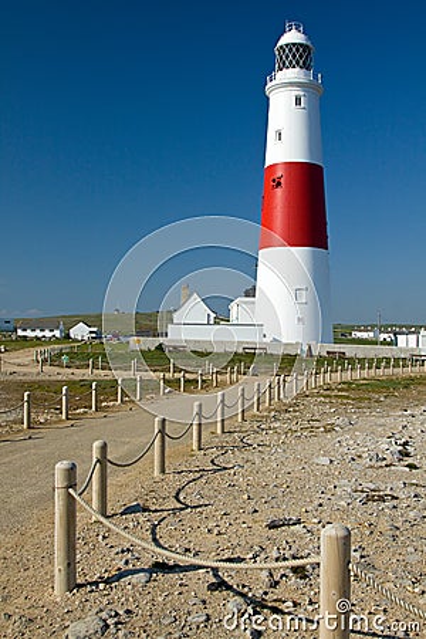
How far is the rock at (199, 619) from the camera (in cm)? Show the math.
Opposite edges: (188, 621), (208, 616)
Real size ≈ 16.3 cm
Size in the image = sqrt((208 - 188)^2 + (621 - 616)^2) = 21 px
Focal length ≈ 660 px
Distance from the camera = focal length * real size / size in the image = 660 * 16.3 / 21 = 512.3 cm
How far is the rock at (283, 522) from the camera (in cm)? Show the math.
Opposite edges: (265, 526), (301, 520)
Real size ≈ 41.0 cm
Size in the image = sqrt((301 - 265)^2 + (526 - 520)^2) = 36 px
Distance from the camera = focal length * real size / size in the image = 660 * 41.0 / 36 = 751.7 cm
